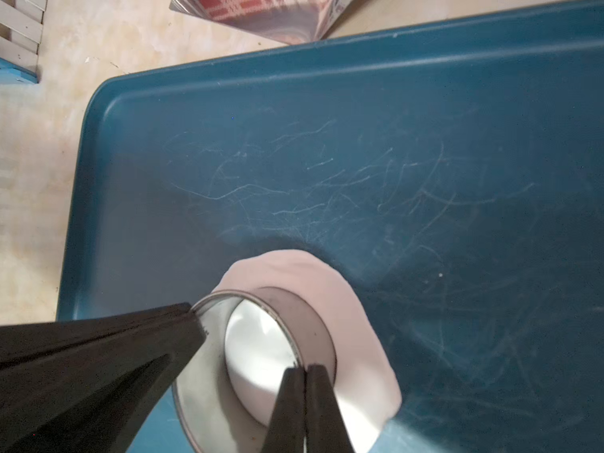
Q: Need to align with the flat white dough at (356, 331): what's my horizontal and vertical correction (inches)? Format: JSON Use signs: + is right and down.
A: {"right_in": 0.9, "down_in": -0.1}
Q: Along the gripper's forward direction, how far do the fingertips have left to the flat white dough at (356, 331) (inches)? Format: JSON
A: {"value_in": 0.9}
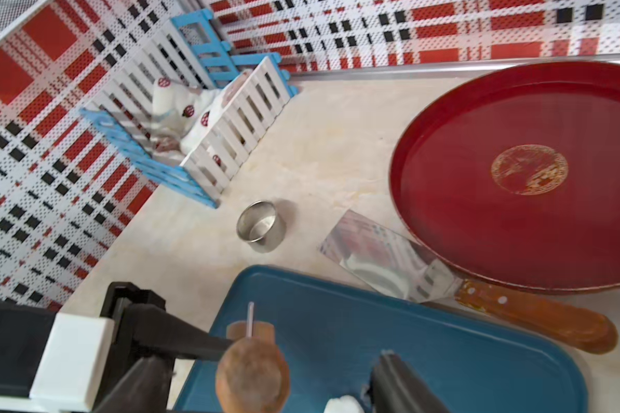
Q: Along the gripper's forward direction, how far do the fingertips have left to the metal scraper (inches)? Format: JSON
A: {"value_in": 11.3}
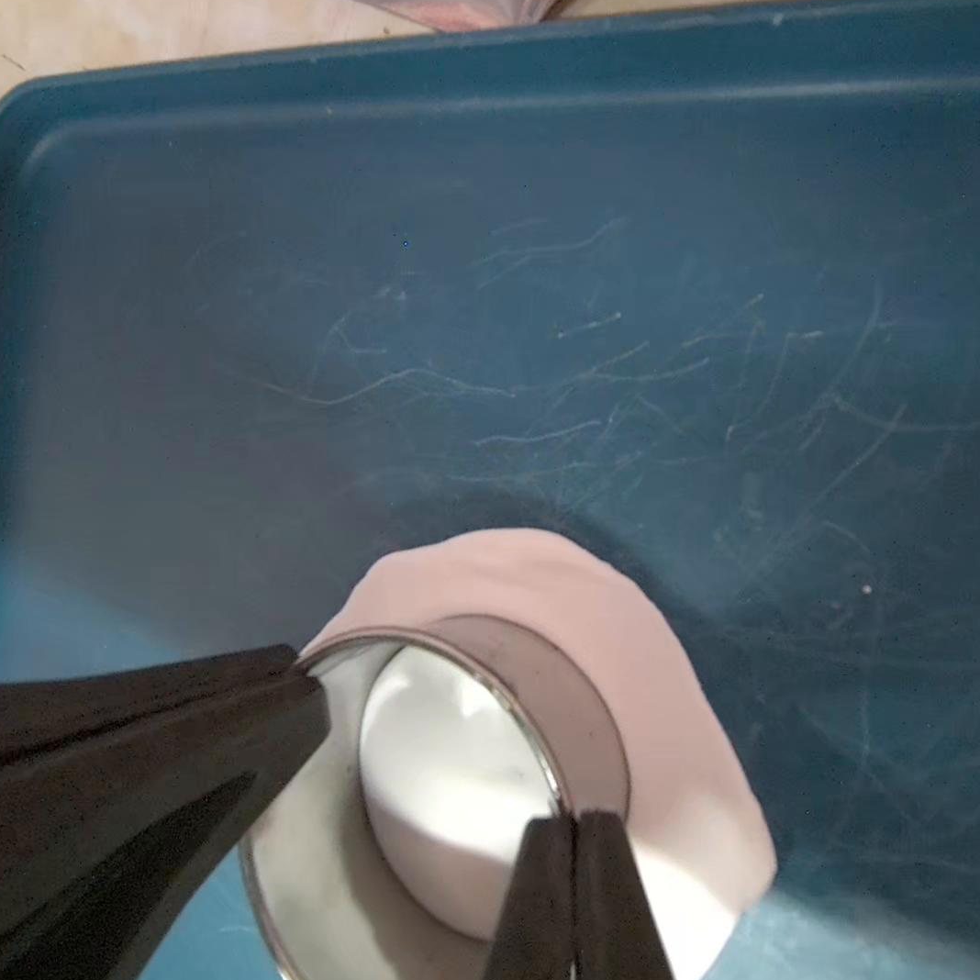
Q: Along the gripper's forward direction, how far do the fingertips have left to the steel cup at (320, 886) (inches)? Format: JSON
A: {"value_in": 0.7}
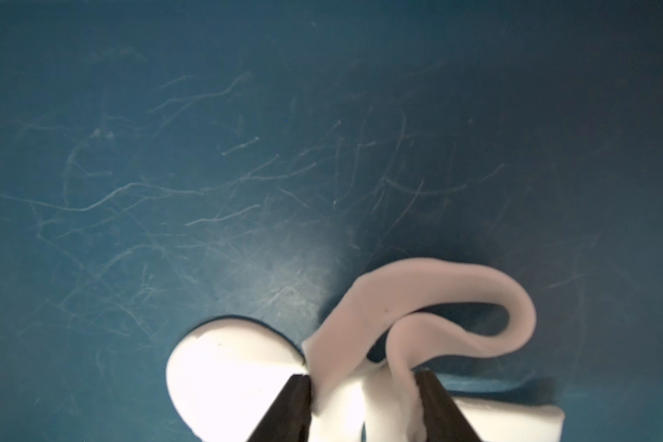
Q: Along the gripper's forward direction, how far do the fingertips have left to the round white dumpling wrapper at (222, 379) (inches)? Format: JSON
A: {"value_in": 0.5}
